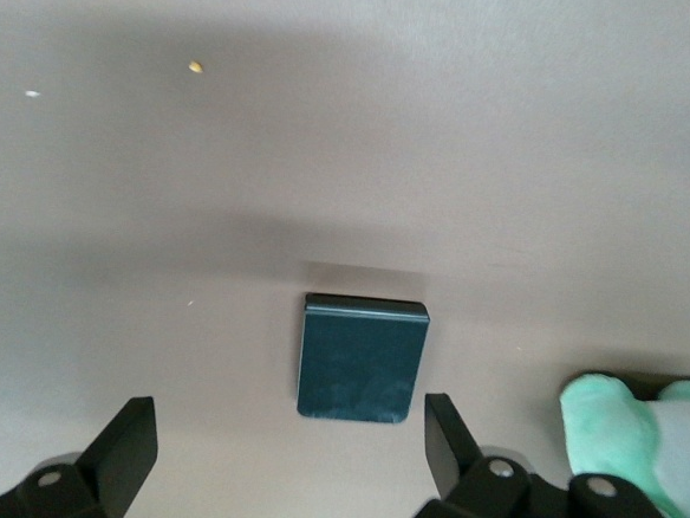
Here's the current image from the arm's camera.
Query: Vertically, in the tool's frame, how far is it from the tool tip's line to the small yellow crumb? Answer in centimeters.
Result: Up 13.3 cm.
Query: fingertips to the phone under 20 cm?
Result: Yes.
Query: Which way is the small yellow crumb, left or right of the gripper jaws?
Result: Left.
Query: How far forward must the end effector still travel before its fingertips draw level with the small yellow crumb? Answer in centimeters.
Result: Approximately 7.0 cm.
